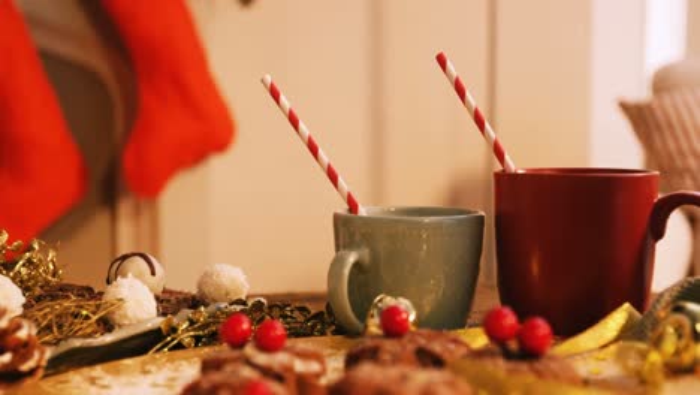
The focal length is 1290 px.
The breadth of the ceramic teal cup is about 9.3 cm.
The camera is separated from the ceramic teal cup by 77.4 cm.
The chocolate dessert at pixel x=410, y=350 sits 64.9 cm from the camera.
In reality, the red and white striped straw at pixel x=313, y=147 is 0.7 cm wide.
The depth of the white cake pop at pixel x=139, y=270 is 89.0 cm.
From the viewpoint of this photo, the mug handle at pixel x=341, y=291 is 76.8 cm away.
